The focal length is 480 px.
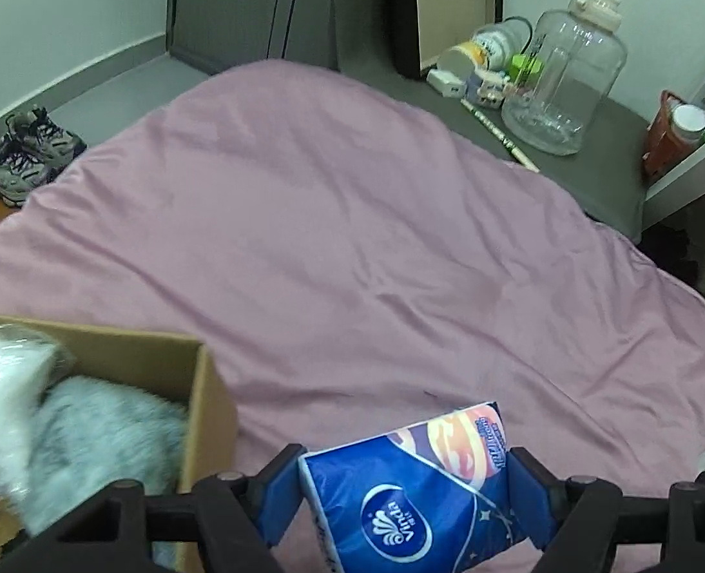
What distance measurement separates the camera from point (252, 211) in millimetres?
363

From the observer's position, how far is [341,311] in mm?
326

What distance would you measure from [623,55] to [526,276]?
34.8 cm

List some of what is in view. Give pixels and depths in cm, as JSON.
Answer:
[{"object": "cream lid", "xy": [600, 9], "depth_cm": 44.2}, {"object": "wrinkled mauve bedsheet", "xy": [349, 247], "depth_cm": 35.8}]

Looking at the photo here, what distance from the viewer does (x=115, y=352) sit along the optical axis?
19.3cm

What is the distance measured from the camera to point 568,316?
1.171 ft

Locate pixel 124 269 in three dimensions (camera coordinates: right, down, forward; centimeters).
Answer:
(-16.3, -1.5, 31.5)

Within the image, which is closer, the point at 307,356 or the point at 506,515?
the point at 506,515

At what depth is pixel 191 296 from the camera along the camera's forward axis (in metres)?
0.312

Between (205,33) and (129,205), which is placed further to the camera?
(205,33)

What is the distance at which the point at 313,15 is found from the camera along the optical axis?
105.6 centimetres

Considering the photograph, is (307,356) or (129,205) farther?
(129,205)

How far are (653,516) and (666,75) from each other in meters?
0.910

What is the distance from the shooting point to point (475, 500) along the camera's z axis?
0.122 metres

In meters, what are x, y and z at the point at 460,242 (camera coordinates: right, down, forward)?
(0.086, -0.037, 0.381)

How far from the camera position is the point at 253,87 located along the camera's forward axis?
467 millimetres

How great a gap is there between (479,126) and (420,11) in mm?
186

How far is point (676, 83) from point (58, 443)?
0.985m
